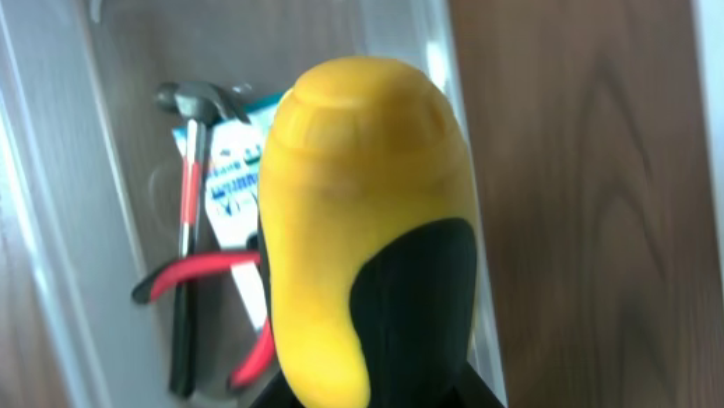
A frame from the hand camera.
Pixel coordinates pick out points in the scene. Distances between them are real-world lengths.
Quick check: how far is the spot at pixel (215,34) from the spot at pixel (175,155)?
=> around 7.9 cm
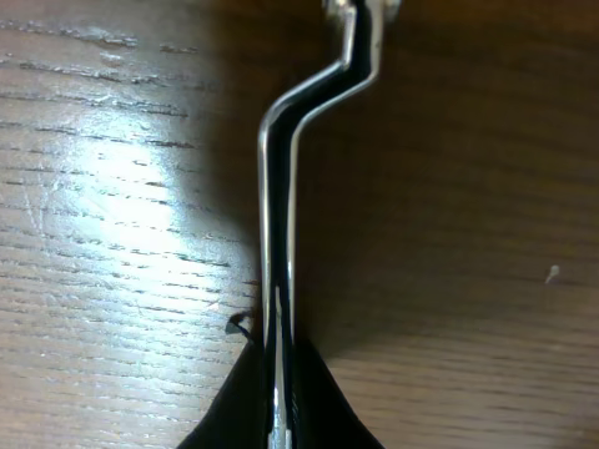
Quick check: how far is the spot at pixel (90,294) from the spot at pixel (154,425)?
=> around 5.0 cm
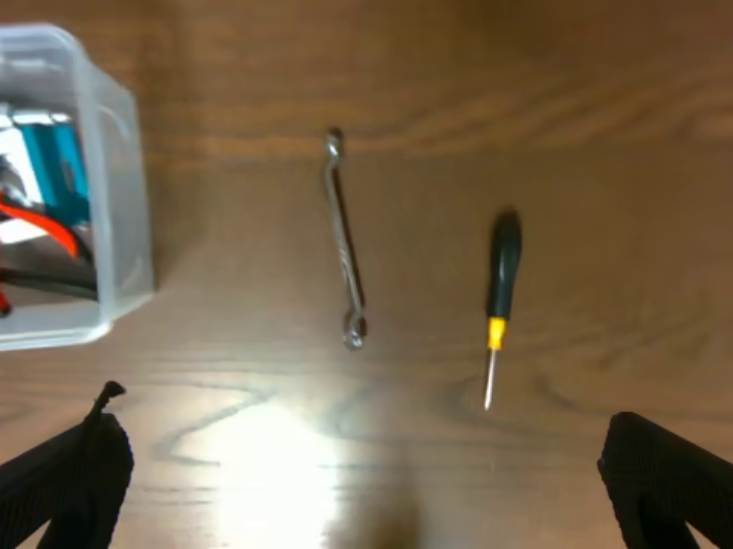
Quick check: how far is the spot at pixel (432,52) from the spot at pixel (316,41)?
=> around 8.9 cm
